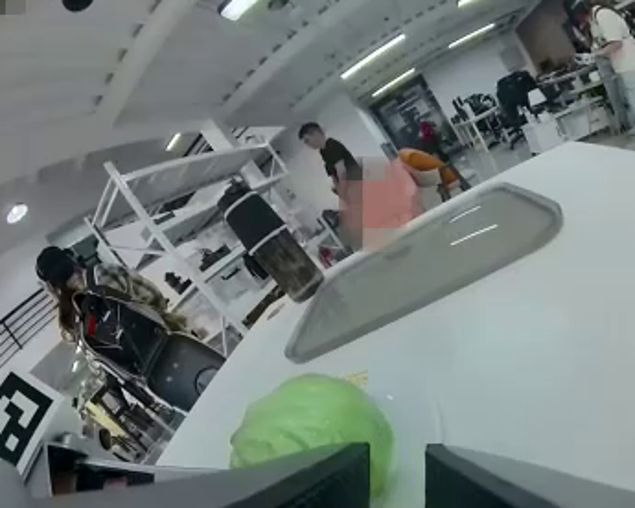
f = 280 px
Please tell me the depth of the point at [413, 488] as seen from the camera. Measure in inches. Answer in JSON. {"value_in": 4.1}
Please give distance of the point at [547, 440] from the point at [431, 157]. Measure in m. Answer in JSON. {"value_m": 2.357}
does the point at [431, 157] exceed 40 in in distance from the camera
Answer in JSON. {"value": true}
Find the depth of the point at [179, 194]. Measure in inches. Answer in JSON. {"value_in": 110.9}
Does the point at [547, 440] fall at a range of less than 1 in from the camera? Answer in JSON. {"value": false}
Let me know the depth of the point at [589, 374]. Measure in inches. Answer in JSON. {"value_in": 3.4}
